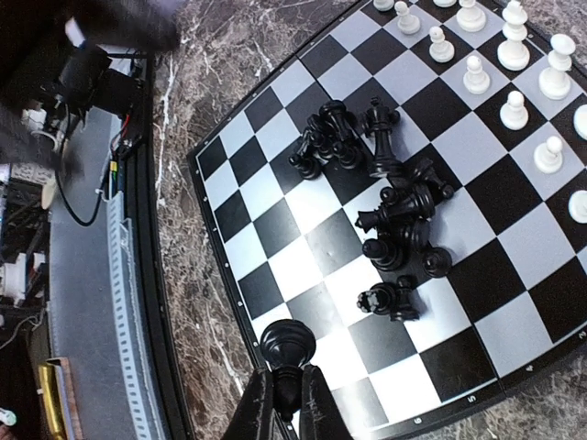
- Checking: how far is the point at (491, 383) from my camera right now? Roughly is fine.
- Roughly 12cm.
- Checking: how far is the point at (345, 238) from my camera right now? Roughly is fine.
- Roughly 18cm.
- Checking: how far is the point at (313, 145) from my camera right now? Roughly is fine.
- Roughly 19cm.
